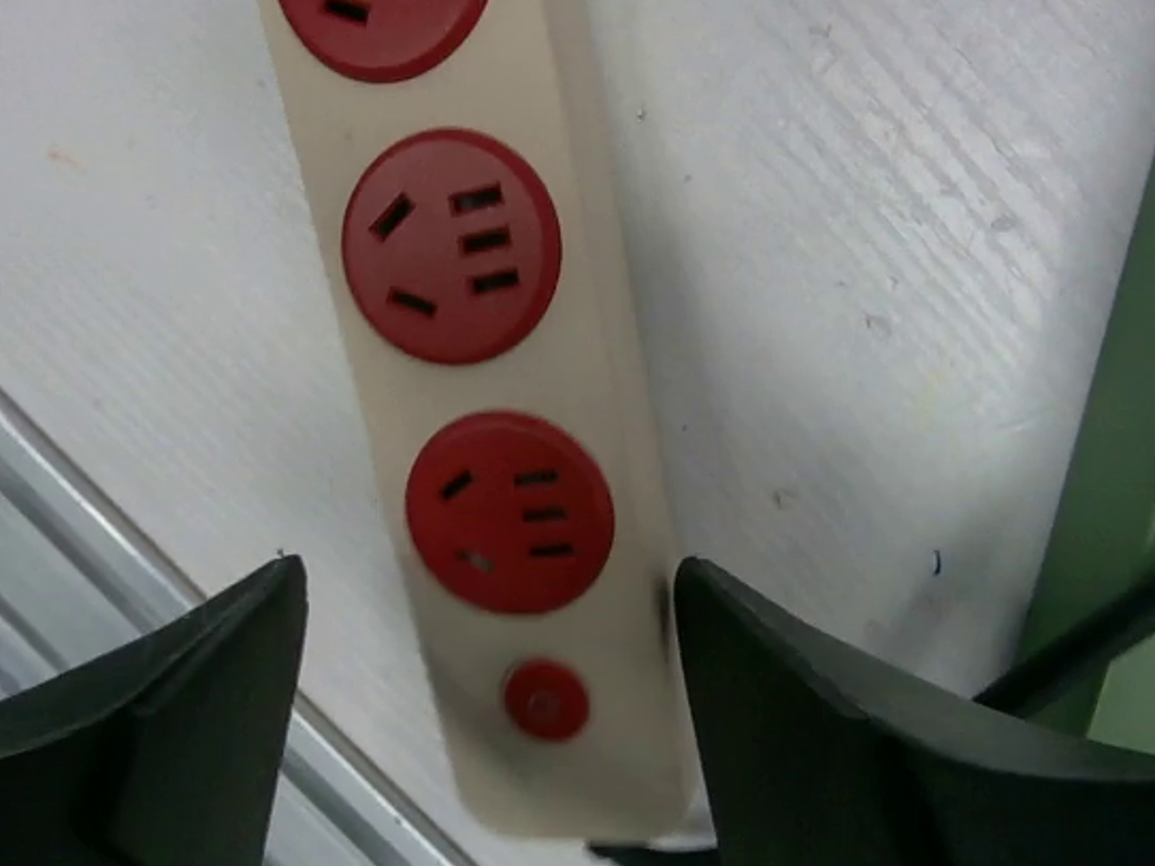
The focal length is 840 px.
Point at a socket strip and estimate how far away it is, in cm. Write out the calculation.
Location: (591, 764)
Opposite edges: (434, 67), (588, 837)
Size in the image = √((588 − 434)² + (837 − 67)²) = 785 px
True size ≈ 12.7 cm
Distance = focal length × true size / size in the image = 840 × 12.7 / 785 = 13.6 cm
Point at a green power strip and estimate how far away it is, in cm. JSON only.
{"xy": [1107, 530], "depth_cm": 13.3}
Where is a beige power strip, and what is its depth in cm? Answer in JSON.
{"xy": [486, 316], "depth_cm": 11.8}
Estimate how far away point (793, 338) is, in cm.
15.2
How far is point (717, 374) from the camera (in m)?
0.157
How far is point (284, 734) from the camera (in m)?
0.137
